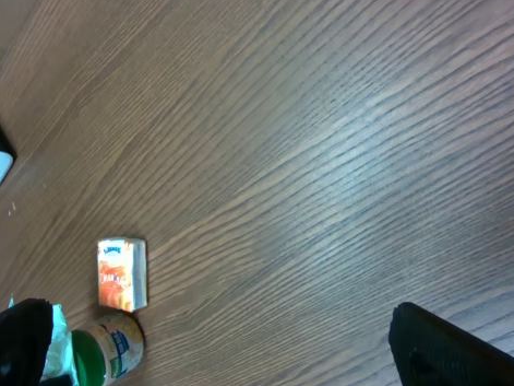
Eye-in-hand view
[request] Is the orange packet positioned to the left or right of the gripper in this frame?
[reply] Left.
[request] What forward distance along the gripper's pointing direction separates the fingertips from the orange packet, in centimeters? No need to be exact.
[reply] 23 centimeters.
